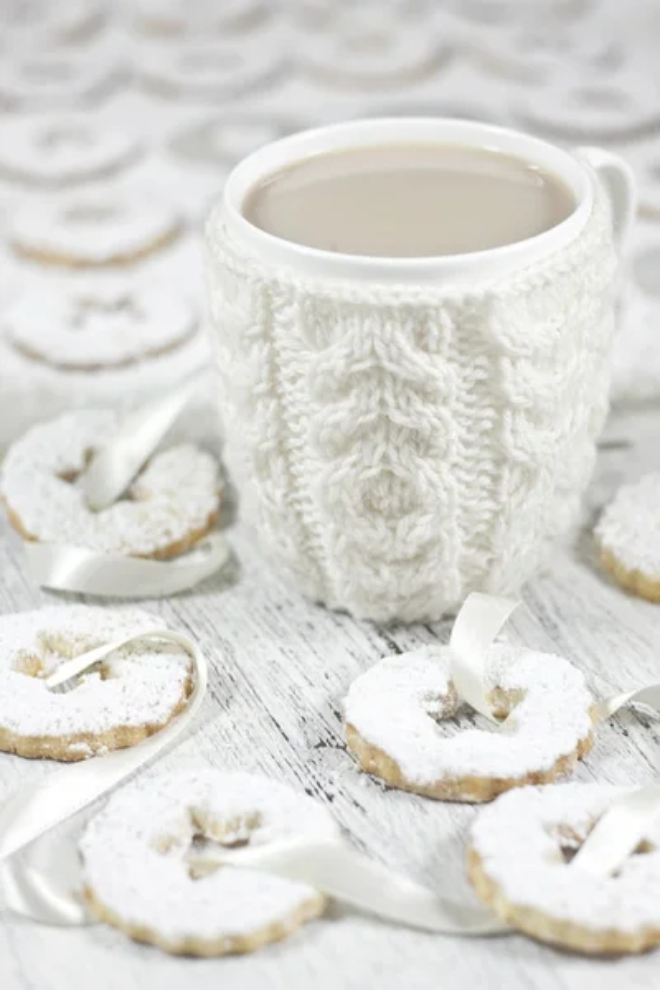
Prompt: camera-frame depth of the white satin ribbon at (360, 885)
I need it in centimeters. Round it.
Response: 41 cm

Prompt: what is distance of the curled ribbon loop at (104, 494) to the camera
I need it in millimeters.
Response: 535 mm

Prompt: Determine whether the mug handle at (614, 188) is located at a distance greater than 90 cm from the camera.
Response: no

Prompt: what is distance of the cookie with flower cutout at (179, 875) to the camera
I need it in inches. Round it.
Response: 16 in

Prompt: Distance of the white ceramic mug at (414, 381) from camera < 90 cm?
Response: yes

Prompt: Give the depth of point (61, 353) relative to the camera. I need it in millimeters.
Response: 606 mm

